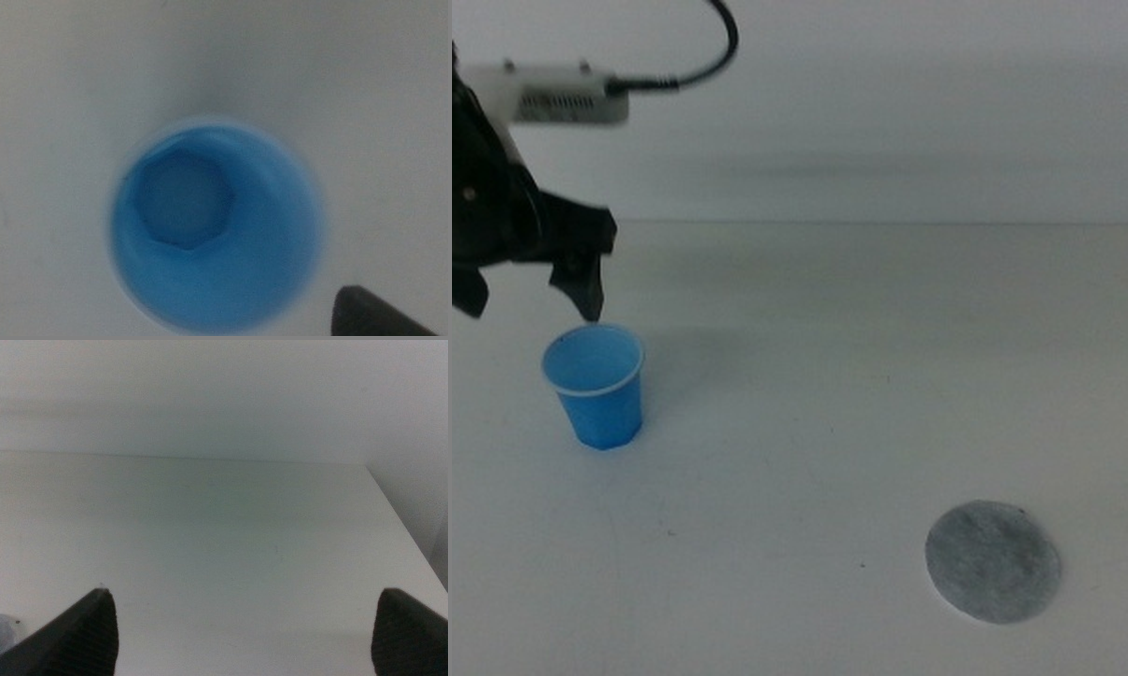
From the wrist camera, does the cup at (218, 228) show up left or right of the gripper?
Right.

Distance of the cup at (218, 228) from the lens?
Roughly 10.1 inches.

